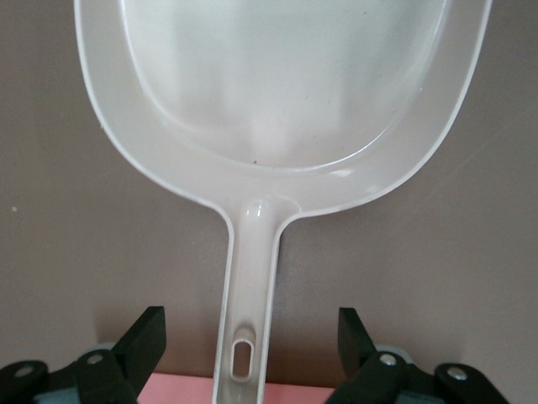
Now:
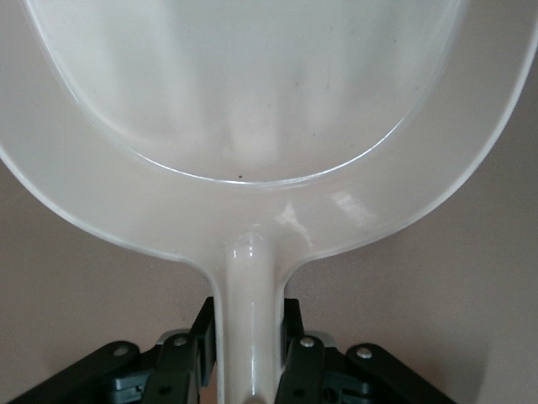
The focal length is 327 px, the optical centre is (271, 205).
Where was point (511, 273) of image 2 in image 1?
[481, 283]
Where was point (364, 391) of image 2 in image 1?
on the gripper
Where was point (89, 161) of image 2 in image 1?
[168, 153]
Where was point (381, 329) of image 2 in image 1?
[371, 319]
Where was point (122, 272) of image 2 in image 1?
[169, 245]
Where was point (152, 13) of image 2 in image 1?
[227, 56]
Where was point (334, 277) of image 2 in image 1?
[336, 268]
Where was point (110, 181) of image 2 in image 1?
[181, 169]
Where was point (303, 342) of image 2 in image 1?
on the gripper
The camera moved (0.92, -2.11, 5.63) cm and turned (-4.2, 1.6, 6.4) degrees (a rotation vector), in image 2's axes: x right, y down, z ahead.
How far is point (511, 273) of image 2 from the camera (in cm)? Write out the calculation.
Same point in image 1: (481, 283)
Lens distortion: small
Without the rotation = (481, 283) rotated by (4.2, -1.6, -6.4) degrees = (472, 234)
Shift in x = 472 - 511 = -39 px
Pixels from centre = 472 - 271 = 201 px
Depth = (focal length * move right - pixels from centre * move ahead) / shift = (327 * 0.92 - 201 * 5.63) / (-39) = (300.84 - 1131.63) / (-39) = -830.79 / (-39) = 21.3 cm
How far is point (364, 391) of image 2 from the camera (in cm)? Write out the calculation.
Same point in image 1: it moves with the camera, so can't triangulate
Depth by eye ≈ 10.3 cm
